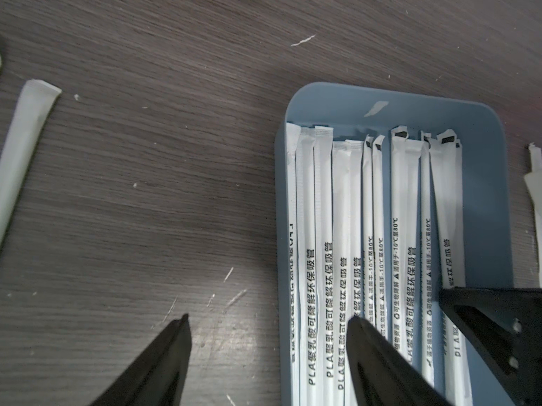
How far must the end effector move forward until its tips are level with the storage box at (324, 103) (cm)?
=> 10.9 cm along the approach axis.
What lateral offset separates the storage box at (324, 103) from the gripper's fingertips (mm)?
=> Estimate: 43 mm to the right.
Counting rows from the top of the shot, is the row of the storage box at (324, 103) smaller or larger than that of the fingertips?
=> The row number is smaller for the storage box at (324, 103).
